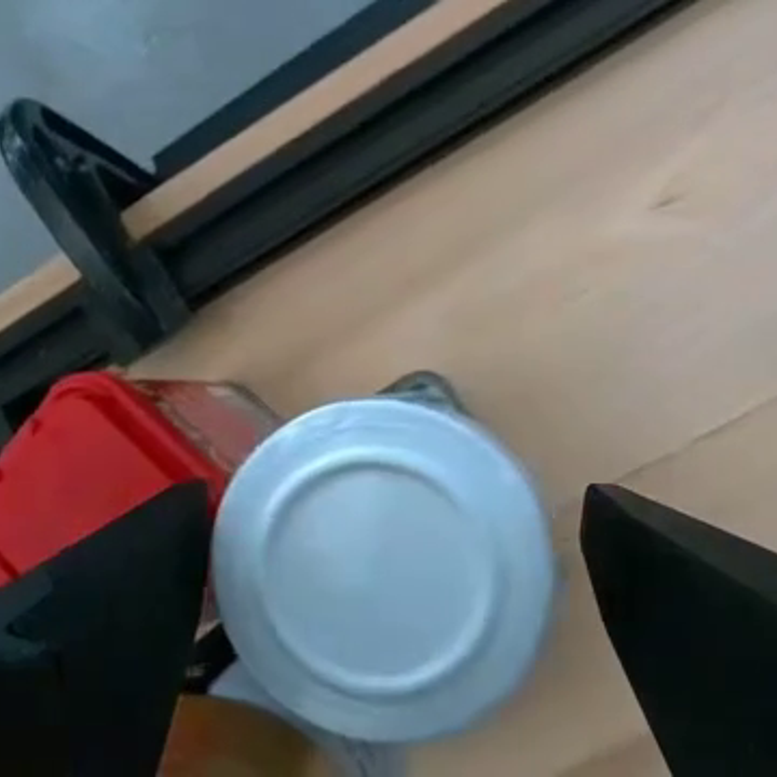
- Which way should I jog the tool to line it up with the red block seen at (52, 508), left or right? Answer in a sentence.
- Relative to the end effector, the red block seen at (52, 508) falls on the left.
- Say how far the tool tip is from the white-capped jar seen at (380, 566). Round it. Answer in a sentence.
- The distance from the fingertips to the white-capped jar seen at (380, 566) is 2 centimetres.
